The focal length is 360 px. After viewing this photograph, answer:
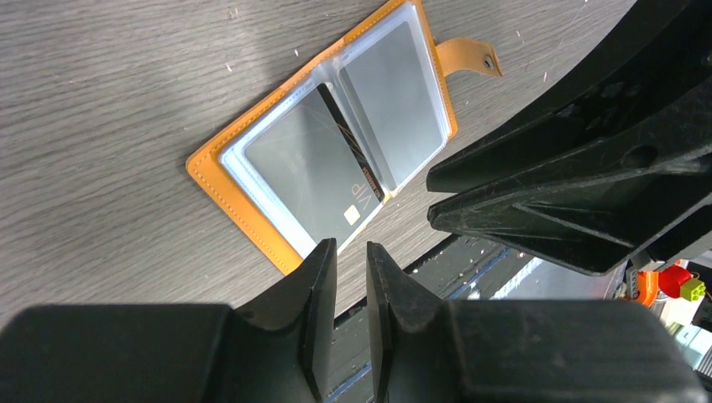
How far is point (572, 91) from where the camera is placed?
14.5 cm

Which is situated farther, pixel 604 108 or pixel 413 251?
pixel 413 251

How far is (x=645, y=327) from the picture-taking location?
0.032 meters

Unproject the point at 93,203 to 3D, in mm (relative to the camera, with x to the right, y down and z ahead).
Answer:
(-106, 0, 144)

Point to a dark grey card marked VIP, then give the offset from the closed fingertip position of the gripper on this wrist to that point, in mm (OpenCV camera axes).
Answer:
(315, 168), offset (-18, -36, 44)

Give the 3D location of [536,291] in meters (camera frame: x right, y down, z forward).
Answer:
(0.237, 0.117, 0.474)

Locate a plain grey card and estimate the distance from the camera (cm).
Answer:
(395, 92), 20.8 cm

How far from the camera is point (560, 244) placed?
0.531 ft

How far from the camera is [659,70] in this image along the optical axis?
13.4cm

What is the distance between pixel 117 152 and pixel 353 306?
18.1cm

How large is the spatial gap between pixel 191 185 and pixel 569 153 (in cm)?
15.9

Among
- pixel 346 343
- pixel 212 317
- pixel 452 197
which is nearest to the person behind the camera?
pixel 212 317

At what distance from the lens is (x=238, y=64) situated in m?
0.161

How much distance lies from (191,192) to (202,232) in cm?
2.2

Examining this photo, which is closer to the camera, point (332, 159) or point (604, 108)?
point (604, 108)

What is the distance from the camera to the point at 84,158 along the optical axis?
13.8 cm

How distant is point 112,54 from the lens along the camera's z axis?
5.25 inches

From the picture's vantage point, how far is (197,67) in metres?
0.152

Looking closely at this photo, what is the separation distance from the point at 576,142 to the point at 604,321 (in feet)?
0.494
